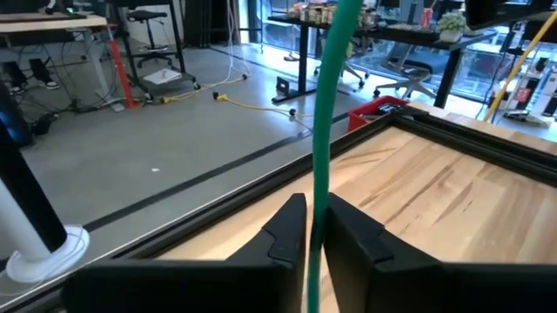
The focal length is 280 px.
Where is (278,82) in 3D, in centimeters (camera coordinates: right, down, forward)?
(-3.6, -91.6, 334.3)

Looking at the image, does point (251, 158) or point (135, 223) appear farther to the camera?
point (251, 158)

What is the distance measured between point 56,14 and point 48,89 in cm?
92.8

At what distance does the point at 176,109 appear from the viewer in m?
2.766

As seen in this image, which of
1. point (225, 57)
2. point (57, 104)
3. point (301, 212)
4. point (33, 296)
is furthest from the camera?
point (225, 57)

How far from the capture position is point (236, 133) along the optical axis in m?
2.376

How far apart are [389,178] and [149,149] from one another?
6.767 ft

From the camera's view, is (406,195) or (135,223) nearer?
(406,195)

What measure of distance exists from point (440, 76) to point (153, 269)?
3.382 m

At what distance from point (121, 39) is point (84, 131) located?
5.490ft

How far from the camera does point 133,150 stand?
211.1 centimetres

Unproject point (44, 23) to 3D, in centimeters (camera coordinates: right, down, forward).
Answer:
(-190.5, -110.0, 224.9)

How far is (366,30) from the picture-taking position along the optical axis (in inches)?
77.83

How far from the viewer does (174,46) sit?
13.699ft

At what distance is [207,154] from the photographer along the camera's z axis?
6.826ft

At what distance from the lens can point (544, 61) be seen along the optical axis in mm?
2469

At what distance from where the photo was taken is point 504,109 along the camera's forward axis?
2.755m

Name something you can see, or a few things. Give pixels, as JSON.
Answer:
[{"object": "cord", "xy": [318, 187]}]
